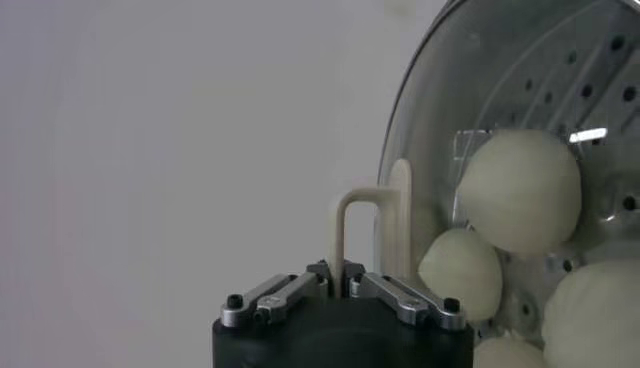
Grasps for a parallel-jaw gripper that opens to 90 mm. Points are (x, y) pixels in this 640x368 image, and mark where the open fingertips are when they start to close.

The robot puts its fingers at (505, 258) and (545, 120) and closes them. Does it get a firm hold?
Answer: Yes

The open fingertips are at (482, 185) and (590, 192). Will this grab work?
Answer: Yes

